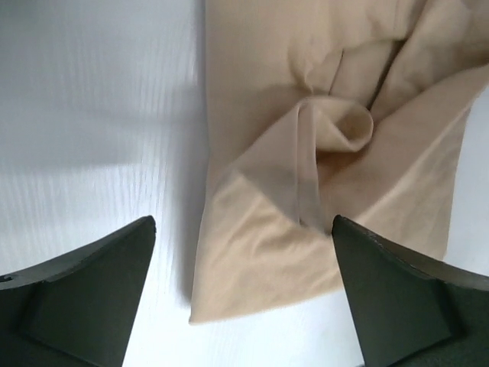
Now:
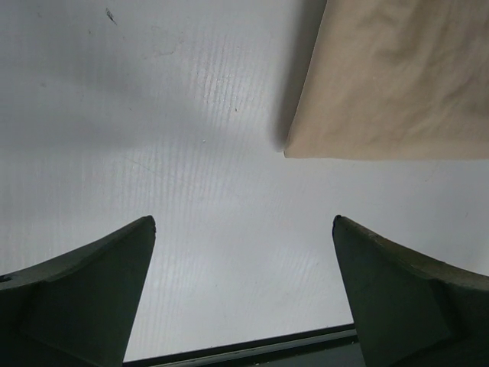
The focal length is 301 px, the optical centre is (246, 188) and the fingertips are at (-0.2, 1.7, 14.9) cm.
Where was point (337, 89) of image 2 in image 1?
[224, 281]
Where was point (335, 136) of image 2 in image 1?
[233, 308]
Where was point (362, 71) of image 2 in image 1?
[248, 261]
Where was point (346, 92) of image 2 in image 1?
[235, 279]
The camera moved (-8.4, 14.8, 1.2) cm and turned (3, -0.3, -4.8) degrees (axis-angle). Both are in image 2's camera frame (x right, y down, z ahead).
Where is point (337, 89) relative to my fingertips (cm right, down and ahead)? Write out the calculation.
In image 1: (224, 281)
Lens distortion: small
Corrected for the turn = (224, 281) rotated by (-3, 0.3, 4.8) degrees = (217, 296)
Parallax in y = 296 - 89 = 207 px
Pixels from centre = 296 - 188 = 108 px
Depth = (focal length * move down - pixels from centre * move ahead) / parallax = (301 * 14.8 - 108 * 1.2) / 207 = (4454.8 - 129.6) / 207 = 4325.2 / 207 = 20.9 cm
Right of the camera = (x - centre x) * depth / focal length = (337 - 246) * 20.9 / 301 = 6.3 cm
Down from the camera = (y - centre y) * depth / focal length = (89 - 188) * 20.9 / 301 = -6.9 cm
Offset = (right, down, depth) - fingertips = (6.3, -6.9, 20.9) - (-0.2, 1.7, 14.9) = (6.5, -8.6, 6.0) cm
Between the fingers? no
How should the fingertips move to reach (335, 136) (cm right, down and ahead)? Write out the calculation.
In image 1: (233, 308)
Lens distortion: small
Corrected for the turn = (233, 308) rotated by (-3, 0.3, 4.8) degrees = (223, 325)
Parallax in y = 325 - 136 = 189 px
Pixels from centre = 325 - 188 = 137 px
Depth = (focal length * move down - pixels from centre * move ahead) / parallax = (301 * 14.8 - 137 * 1.2) / 189 = (4454.8 - 164.4) / 189 = 4290.4 / 189 = 22.7 cm
Right of the camera = (x - centre x) * depth / focal length = (335 - 246) * 22.7 / 301 = 6.7 cm
Down from the camera = (y - centre y) * depth / focal length = (136 - 188) * 22.7 / 301 = -3.9 cm
Offset = (right, down, depth) - fingertips = (6.7, -3.9, 22.7) - (-0.2, 1.7, 14.9) = (6.9, -5.6, 7.8) cm
Between the fingers? no
